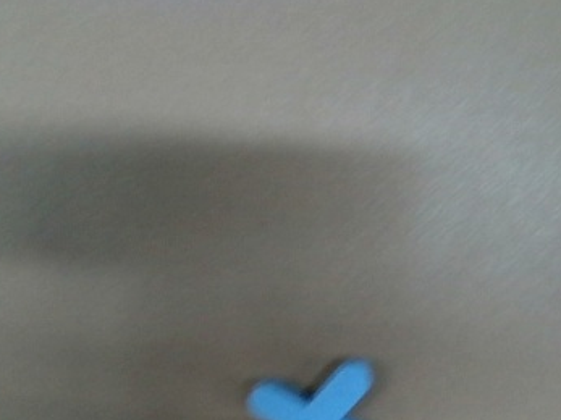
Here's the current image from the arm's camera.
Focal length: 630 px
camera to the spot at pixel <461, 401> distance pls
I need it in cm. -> 16.3 cm
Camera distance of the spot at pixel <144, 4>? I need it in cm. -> 16.2 cm
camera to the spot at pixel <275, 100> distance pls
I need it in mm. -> 162 mm
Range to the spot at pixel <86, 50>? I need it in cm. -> 16.3 cm
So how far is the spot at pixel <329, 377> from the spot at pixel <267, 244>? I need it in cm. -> 3.9 cm
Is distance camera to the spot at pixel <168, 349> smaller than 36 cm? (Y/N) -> Y
